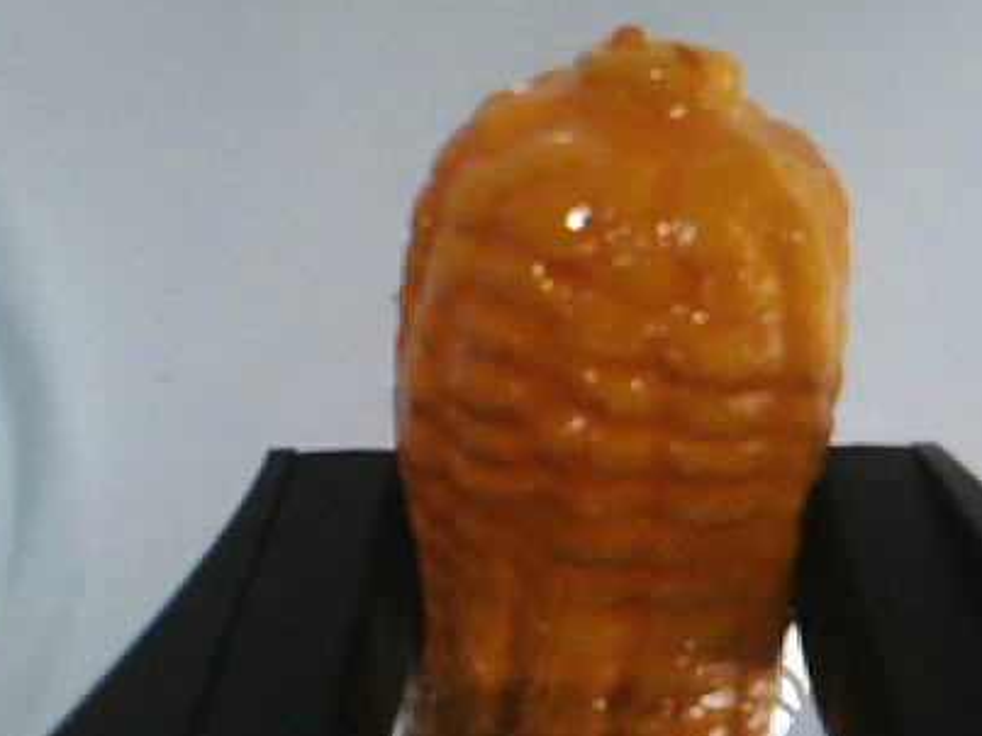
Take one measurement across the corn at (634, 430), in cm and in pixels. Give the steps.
True size: about 3.8 cm
Opposite edges: (398, 430), (829, 430)
Apparent size = 829 - 398 = 431 px
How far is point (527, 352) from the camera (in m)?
0.096
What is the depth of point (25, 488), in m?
0.246
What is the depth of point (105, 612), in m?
0.249
